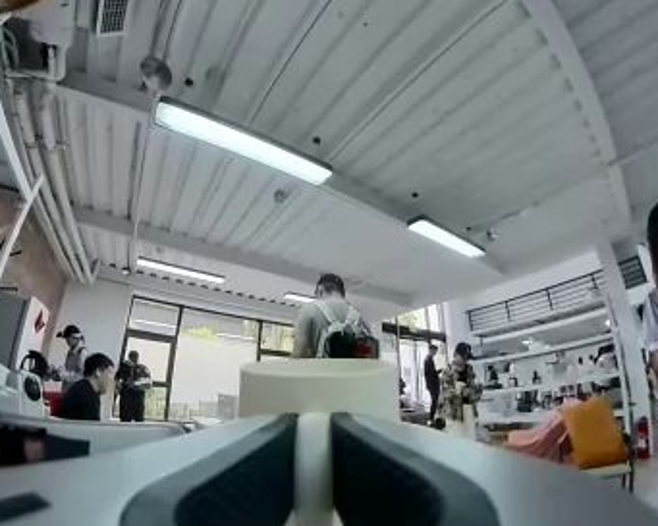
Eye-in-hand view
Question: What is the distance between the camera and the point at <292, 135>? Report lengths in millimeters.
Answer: 2189 mm.

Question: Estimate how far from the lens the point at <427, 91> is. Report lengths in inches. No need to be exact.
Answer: 72 in.

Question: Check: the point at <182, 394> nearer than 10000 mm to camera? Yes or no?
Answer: Yes.

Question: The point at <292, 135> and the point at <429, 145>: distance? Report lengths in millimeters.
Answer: 1119 mm.

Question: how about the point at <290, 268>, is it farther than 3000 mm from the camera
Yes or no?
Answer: Yes.

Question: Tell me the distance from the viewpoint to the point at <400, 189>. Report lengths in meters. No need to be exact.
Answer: 2.80 m.

